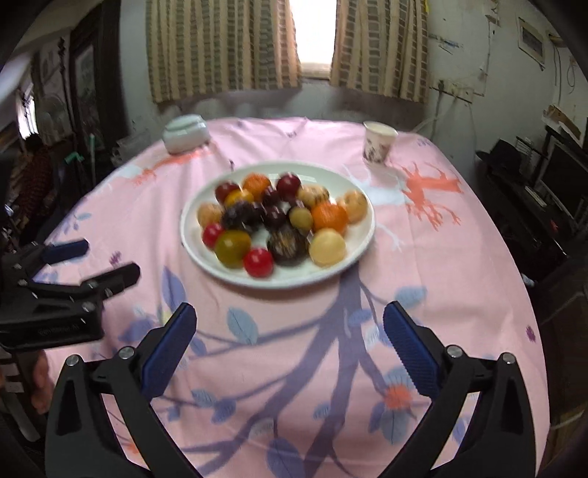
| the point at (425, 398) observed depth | 13.6 centimeters |
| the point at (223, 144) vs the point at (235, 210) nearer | the point at (235, 210) |
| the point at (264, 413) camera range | 14.5 centimeters |
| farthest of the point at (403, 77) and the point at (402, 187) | the point at (403, 77) |
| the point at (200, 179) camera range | 41.3 centimeters |
